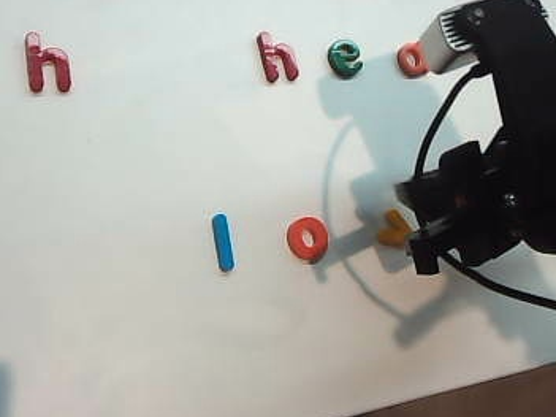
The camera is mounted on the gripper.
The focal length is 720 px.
What is the depth value of the surface at (512, 61)? Tell me briefly. Answer: Roughly 33.0 centimetres from the viewpoint.
Give me the depth of the surface at (483, 206). Answer in a sentence. Answer: I'd say 33.9 centimetres.
quick check: the surface at (7, 160) or the surface at (350, 165) closer to cam? Answer in a sentence. Answer: That would be the surface at (7, 160).
Say how far the surface at (350, 165) is from the surface at (352, 348). Tell me briefly. Answer: Approximately 11.0 centimetres.
Check: the surface at (352, 348) nearer than 20 centimetres to camera? Yes or no? Answer: No
what is distance between the surface at (7, 160) and the surface at (483, 206)
Tell me briefly. Answer: Close to 23.8 centimetres.
What is the distance between the camera and the surface at (263, 121)? Tell me briefly. Answer: 42.9 centimetres, roughly.
